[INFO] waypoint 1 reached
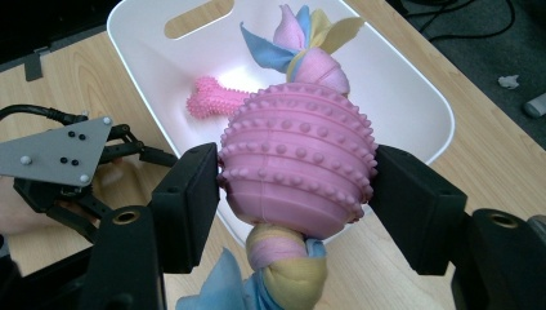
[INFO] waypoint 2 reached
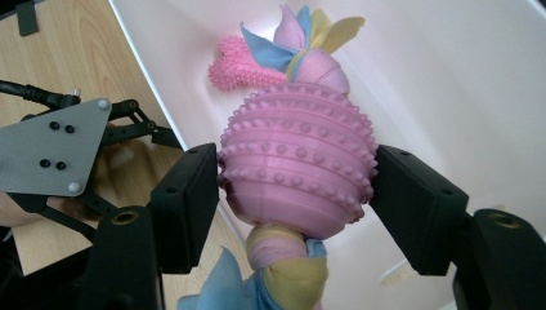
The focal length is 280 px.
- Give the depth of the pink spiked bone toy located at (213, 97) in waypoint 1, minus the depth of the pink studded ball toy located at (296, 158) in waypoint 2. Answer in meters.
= 0.260
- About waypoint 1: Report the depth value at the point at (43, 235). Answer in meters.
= 0.304
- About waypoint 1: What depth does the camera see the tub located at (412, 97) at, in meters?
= 0.223
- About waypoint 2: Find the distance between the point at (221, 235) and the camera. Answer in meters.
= 0.264
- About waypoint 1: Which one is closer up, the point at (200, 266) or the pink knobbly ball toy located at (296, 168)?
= pink knobbly ball toy located at (296, 168)
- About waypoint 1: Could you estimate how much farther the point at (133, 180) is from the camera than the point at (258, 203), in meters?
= 0.252
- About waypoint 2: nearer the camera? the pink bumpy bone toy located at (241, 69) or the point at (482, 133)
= point at (482, 133)
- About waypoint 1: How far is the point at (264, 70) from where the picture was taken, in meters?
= 0.384
